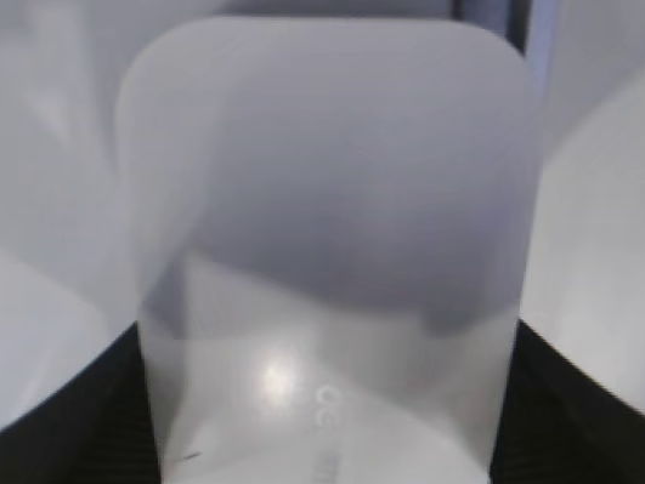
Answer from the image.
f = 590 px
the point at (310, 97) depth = 3.4 inches
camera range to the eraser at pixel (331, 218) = 3.6 inches
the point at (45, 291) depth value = 5.9 inches
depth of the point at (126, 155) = 3.5 inches
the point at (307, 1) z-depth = 4.4 inches
